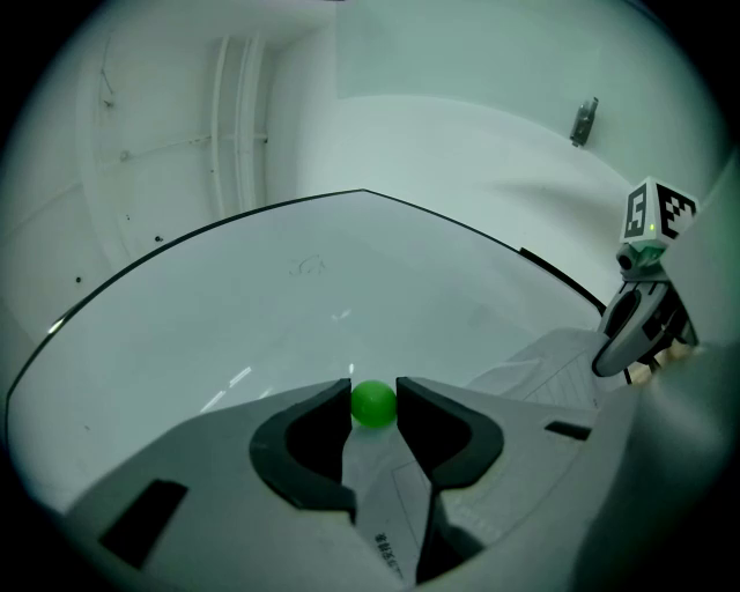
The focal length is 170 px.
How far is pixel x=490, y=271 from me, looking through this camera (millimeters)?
286 millimeters from the camera.
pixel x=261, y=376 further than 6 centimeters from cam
yes
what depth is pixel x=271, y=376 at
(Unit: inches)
The depth is 4.4 inches.
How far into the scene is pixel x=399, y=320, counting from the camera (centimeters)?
Roughly 17.0 centimeters.
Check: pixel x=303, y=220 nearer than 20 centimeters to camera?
no
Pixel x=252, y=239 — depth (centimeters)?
Estimated at 24.5 centimeters.
